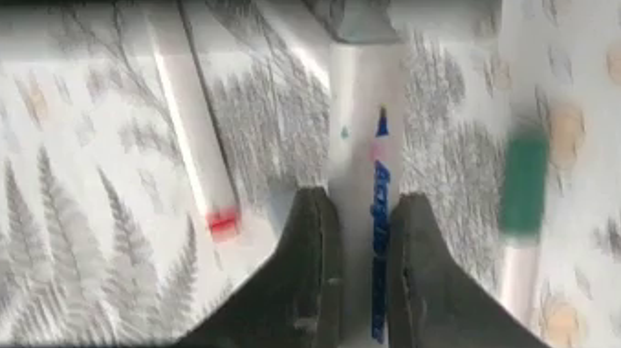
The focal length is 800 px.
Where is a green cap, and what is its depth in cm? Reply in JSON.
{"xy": [524, 180], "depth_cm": 23.4}
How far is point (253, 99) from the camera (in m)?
0.274
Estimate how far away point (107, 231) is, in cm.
30.4
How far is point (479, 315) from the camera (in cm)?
8.6
